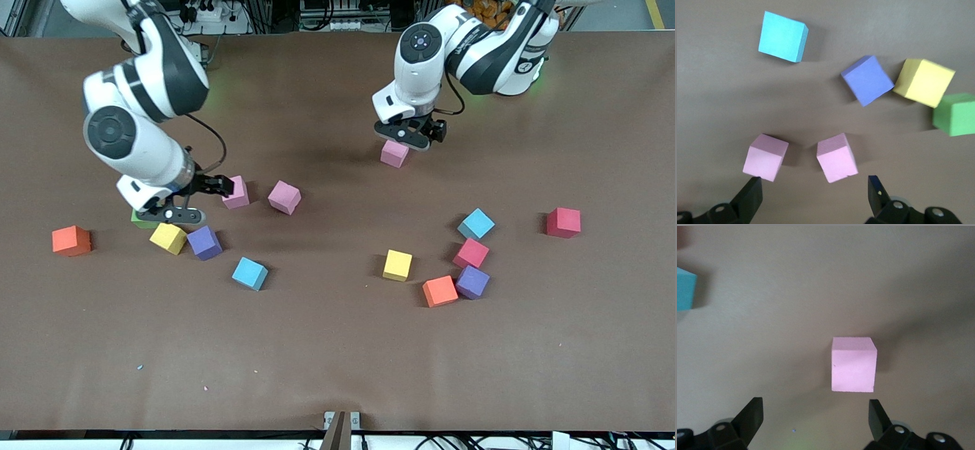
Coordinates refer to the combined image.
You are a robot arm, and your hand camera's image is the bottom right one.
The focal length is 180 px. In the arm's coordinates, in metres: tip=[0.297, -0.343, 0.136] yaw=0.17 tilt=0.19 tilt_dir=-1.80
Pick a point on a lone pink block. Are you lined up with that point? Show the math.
Lone pink block: pixel (854, 364)
Where the gripper would land: (827, 355)
Offset right in the picture ≈ 0.041 m
Offset up in the picture ≈ 0.008 m, after correcting for the viewing angle (in raw pixels, the point is below the landing spot)
Picture right, in the arm's axes = (cos(yaw), sin(yaw)) = (cos(0.17), sin(0.17)) = (0.986, 0.169)
Picture up, in the arm's axes = (-sin(yaw), cos(yaw)) = (-0.169, 0.986)
Move = offset right × picture right + offset up × picture up = 0.041 × (0.986, 0.169) + 0.008 × (-0.169, 0.986) = (0.039, 0.015) m
New position = tip + move = (0.297, -0.343) + (0.039, 0.015) = (0.336, -0.328) m
Distance to move = √(0.039² + 0.015²) = 0.042 m
Lined up (within 0.02 m)? 0.042 ≥ 0.02, so no
